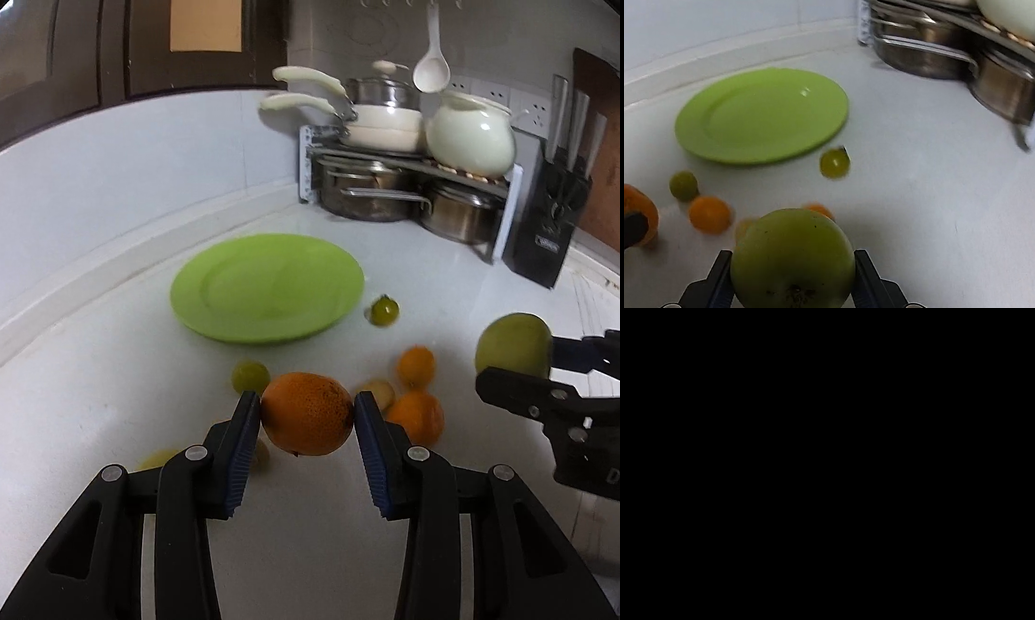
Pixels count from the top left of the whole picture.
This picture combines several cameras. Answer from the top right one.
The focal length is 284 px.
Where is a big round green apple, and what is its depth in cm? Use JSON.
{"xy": [793, 267], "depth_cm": 9.2}
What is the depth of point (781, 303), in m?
0.09
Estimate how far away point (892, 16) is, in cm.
38.1
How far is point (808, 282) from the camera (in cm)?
9.3
